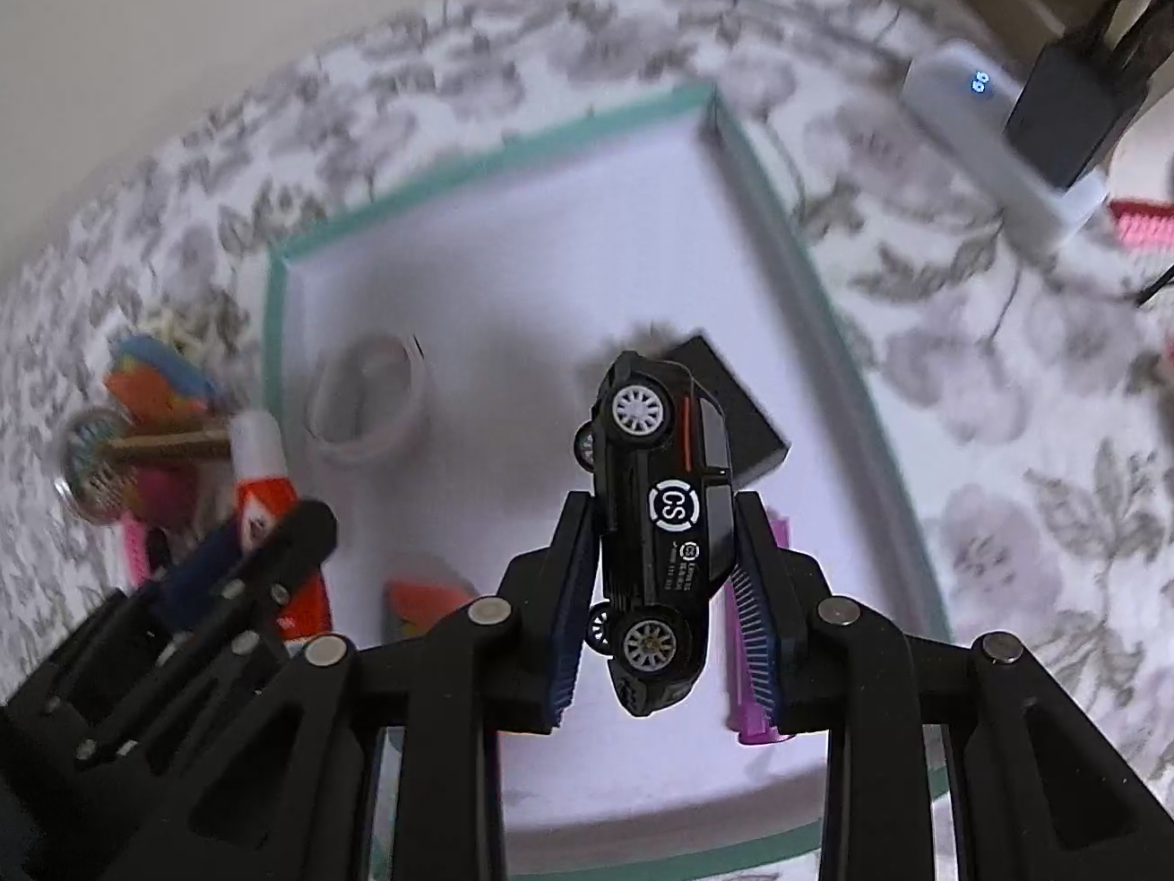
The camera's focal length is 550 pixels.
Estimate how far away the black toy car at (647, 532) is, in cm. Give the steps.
Physical size ≈ 2.6 cm
Endpoints: (600, 536), (733, 526)
Size in pixels = √((733 − 600)² + (536 − 526)²) = 133 px
Distance from the camera = focal length × physical size ÷ size in pixels = 550 × 2.6 ÷ 133 = 10.8 cm
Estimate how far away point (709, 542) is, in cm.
10.2
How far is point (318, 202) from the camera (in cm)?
27.1
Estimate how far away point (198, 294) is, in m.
0.263
